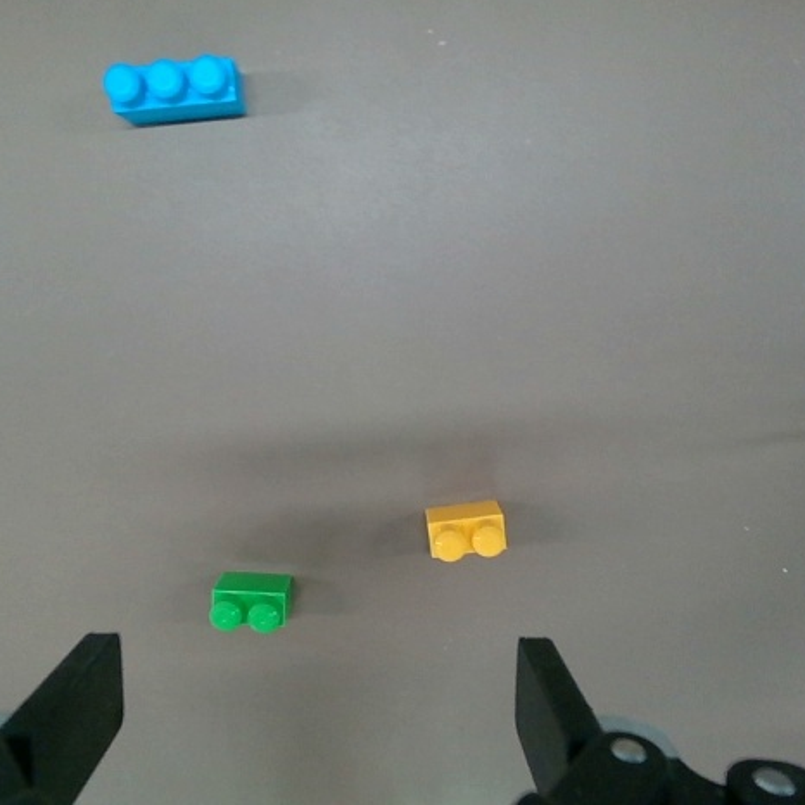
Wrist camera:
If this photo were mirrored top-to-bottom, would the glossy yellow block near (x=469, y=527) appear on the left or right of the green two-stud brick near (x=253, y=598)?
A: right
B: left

A

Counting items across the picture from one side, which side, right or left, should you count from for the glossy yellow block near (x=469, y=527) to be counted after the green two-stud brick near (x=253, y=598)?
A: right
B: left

B

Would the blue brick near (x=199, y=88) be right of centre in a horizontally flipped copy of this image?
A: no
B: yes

B

